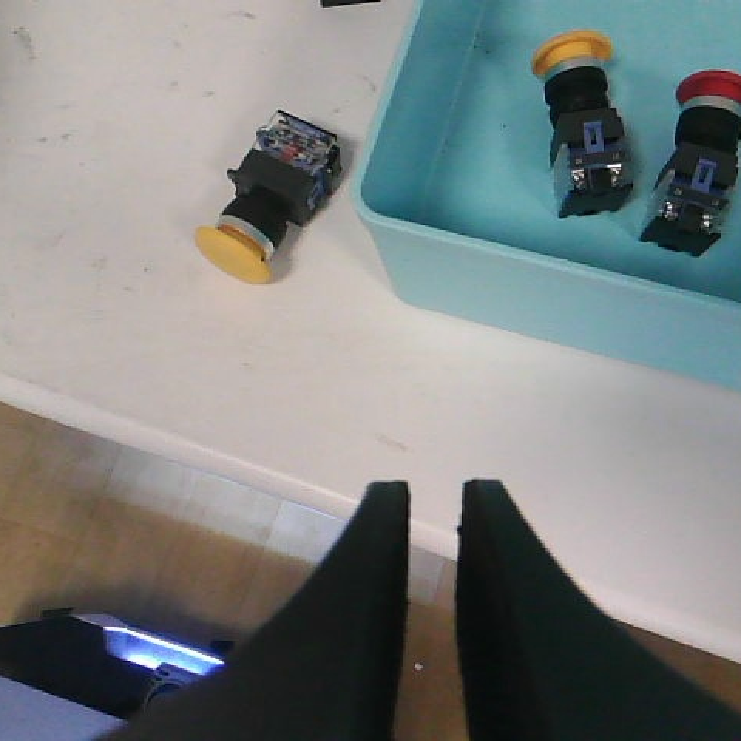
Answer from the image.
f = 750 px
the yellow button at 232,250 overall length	38 mm
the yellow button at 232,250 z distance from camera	344 mm
